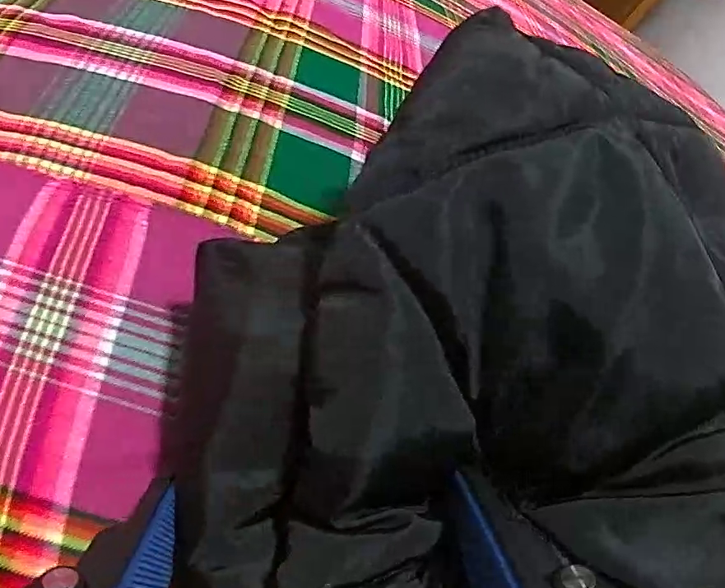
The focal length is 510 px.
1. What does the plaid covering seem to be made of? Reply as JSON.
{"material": "woven fabric"}
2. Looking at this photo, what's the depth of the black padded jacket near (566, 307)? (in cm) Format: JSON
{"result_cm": 12}
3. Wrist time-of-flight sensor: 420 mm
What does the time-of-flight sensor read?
The time-of-flight sensor reads 420 mm.
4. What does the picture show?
A gripper's blue-lined fingers are at the bottom edge, over a dark, shiny quilted garment spread on a pink, green and yellow checked cloth.
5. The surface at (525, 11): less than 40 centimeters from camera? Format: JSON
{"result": false}
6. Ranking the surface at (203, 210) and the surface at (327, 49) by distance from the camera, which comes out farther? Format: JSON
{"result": "surface at (327, 49)"}
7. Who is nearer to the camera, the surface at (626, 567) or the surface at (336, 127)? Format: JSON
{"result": "surface at (626, 567)"}
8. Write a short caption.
A black padded garment lies on a brightly colored plaid cloth.
